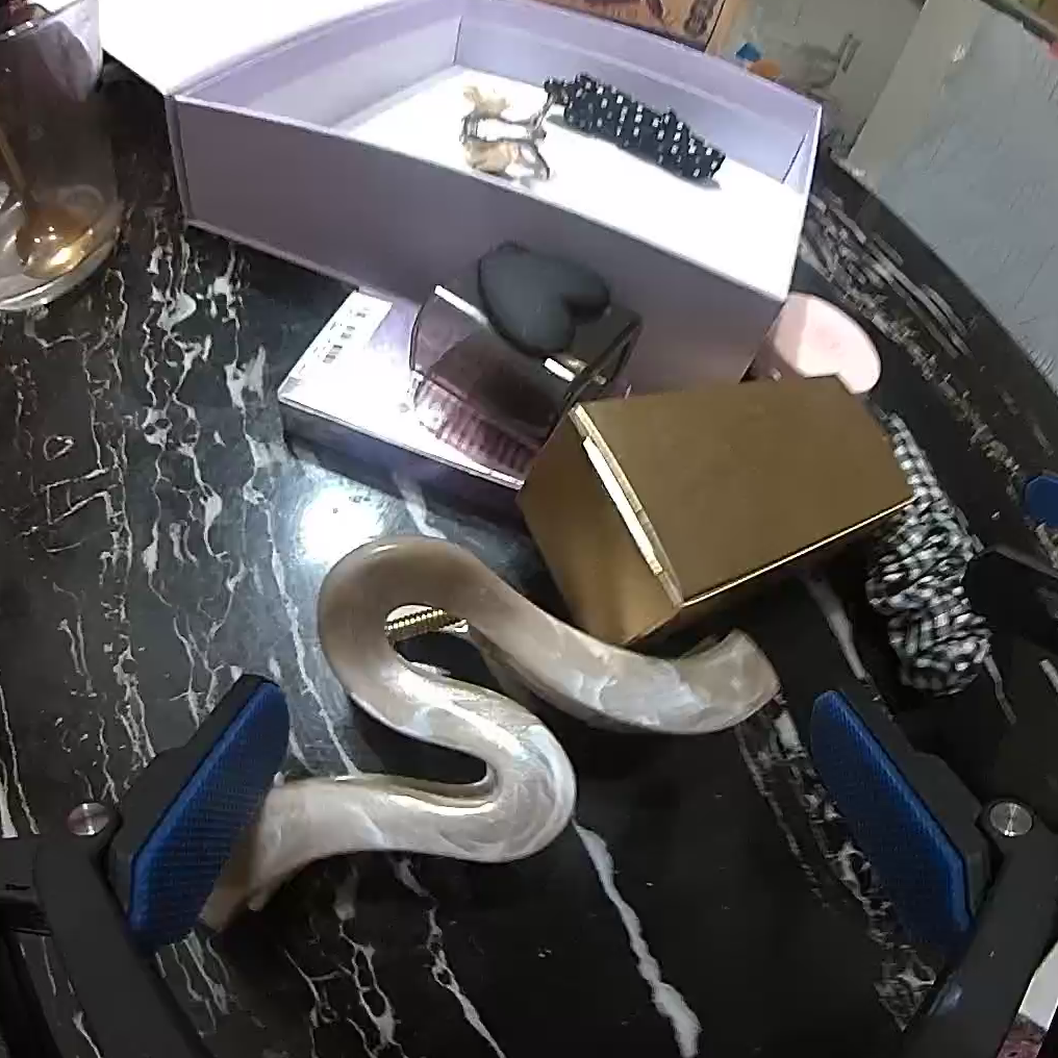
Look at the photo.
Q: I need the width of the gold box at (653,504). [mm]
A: 42 millimeters
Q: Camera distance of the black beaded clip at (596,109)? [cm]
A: 28.9 centimeters
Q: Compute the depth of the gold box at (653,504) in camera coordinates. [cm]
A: 11.8 centimeters
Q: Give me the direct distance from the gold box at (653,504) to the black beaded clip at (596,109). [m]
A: 0.266 meters
